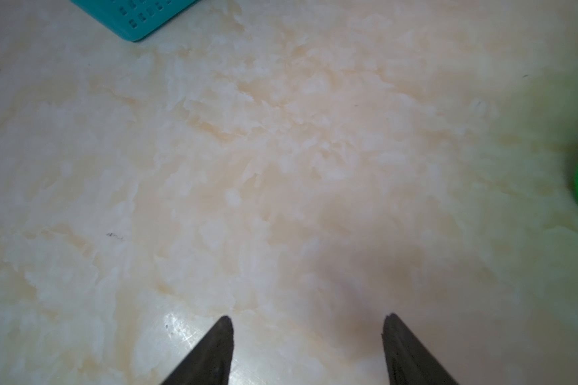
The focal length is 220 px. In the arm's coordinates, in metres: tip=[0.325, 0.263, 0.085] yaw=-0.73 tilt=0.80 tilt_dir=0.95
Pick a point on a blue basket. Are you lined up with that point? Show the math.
Blue basket: pixel (131, 17)
Where the gripper would land, going straight down: (315, 308)
Gap right in the image ≈ -0.177 m
Gap up in the image ≈ 0.252 m
Image right, in the arm's axes = (cos(yaw), sin(yaw)) = (cos(-0.73), sin(-0.73)) = (0.745, -0.667)
Image up, in the arm's axes = (-sin(yaw), cos(yaw)) = (0.667, 0.745)
Move = gap right × image right + gap up × image up = -0.177 × (0.745, -0.667) + 0.252 × (0.667, 0.745) = (0.036, 0.306) m
Target = tip + move = (0.325, 0.263) + (0.036, 0.306) = (0.361, 0.569) m
Length of the move = √(0.036² + 0.306²) = 0.308 m
Lined up (within 0.02 m)? 0.308 ≥ 0.02, so no
